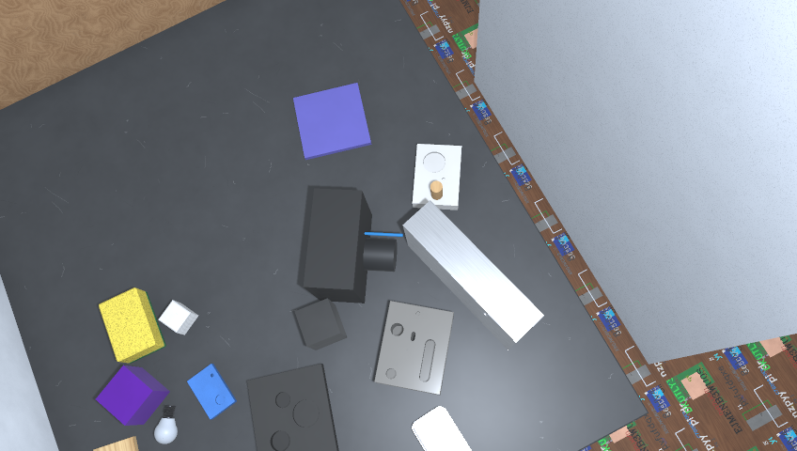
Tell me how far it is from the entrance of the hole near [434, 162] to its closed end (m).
about 0.005 m
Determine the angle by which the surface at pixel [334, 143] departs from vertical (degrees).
about 90 degrees
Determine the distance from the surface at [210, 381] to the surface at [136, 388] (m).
about 0.098 m
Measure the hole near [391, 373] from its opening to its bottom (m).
about 0.008 m
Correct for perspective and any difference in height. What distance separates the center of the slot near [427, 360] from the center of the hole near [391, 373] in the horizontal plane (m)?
about 0.052 m
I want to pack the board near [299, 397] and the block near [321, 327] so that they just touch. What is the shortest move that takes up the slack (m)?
about 0.021 m
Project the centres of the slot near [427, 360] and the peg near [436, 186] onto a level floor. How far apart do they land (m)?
about 0.243 m
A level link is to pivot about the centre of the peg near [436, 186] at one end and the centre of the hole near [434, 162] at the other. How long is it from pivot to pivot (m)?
about 0.051 m
